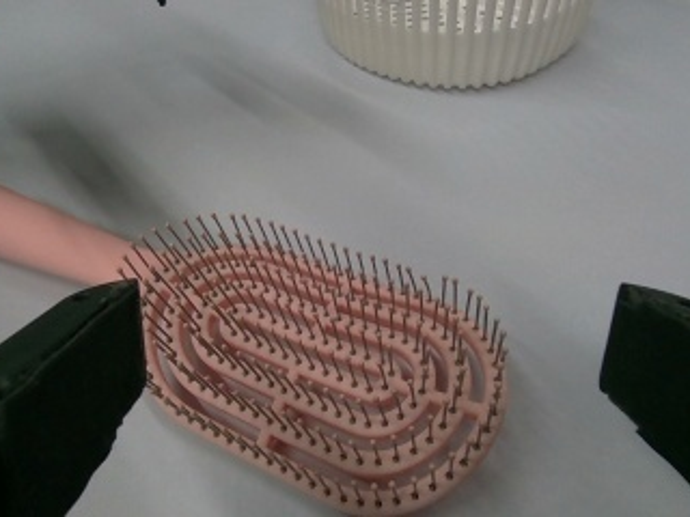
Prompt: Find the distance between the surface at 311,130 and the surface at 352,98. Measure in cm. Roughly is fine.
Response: The actual distance between the surface at 311,130 and the surface at 352,98 is close to 3 centimeters.

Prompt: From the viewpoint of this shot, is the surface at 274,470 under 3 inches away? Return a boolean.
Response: false

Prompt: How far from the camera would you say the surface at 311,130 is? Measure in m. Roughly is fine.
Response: The depth of the surface at 311,130 is 0.23 meters.

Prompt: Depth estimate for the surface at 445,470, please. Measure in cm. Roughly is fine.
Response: From the viewpoint of this photo, the surface at 445,470 is 12 centimeters away.

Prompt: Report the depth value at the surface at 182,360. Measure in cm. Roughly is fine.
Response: Measured from the camera, the surface at 182,360 is 15 centimeters away.

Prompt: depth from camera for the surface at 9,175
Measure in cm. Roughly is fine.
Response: From the viewpoint of this photo, the surface at 9,175 is 24 centimeters away.

